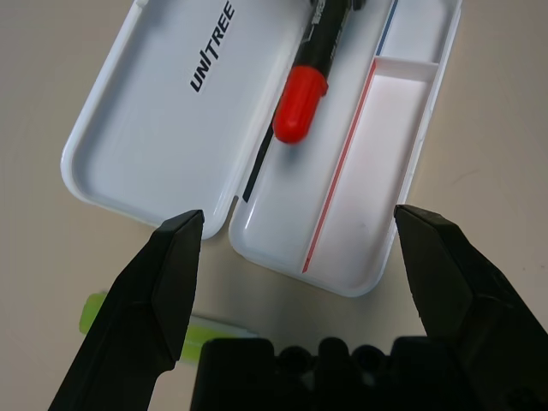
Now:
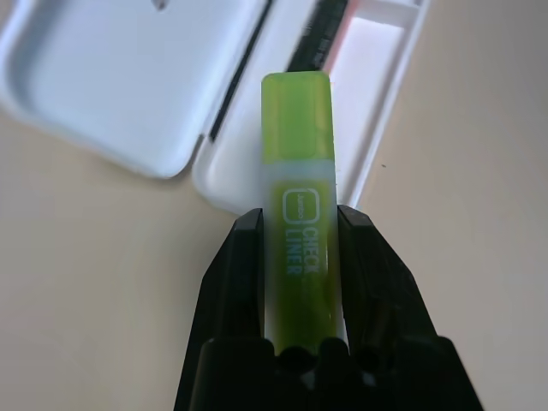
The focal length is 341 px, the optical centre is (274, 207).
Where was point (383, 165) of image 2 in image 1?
hidden
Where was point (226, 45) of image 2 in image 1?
[256, 113]
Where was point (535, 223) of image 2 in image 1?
out of view
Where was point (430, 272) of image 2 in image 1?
hidden
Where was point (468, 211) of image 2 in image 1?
[507, 261]
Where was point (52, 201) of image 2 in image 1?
[104, 260]
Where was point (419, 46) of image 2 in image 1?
[441, 98]
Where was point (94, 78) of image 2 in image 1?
[141, 159]
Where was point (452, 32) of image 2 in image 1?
[474, 82]
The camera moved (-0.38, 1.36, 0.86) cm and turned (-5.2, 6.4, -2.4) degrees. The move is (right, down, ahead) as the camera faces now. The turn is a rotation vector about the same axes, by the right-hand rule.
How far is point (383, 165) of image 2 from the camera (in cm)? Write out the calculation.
Same point in image 1: hidden, so can't triangulate
Depth ≈ 18.2 cm
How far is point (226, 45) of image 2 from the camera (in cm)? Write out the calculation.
Same point in image 1: (256, 113)
Lens distortion: small
With the camera's turn undone = (256, 113) rotated by (5.2, -6.4, 2.4) degrees = (221, 76)
Parallax in y = 76 - 45 = 31 px
Pixels from centre = 76 - 207 = -131 px
Depth = (focal length × move down - pixels from centre × move ahead) / parallax = (341 × 1.36 - (-131) × 0.86) / 31 = (463.76 - (-112.66)) / 31 = 576.42 / 31 = 18.6 cm
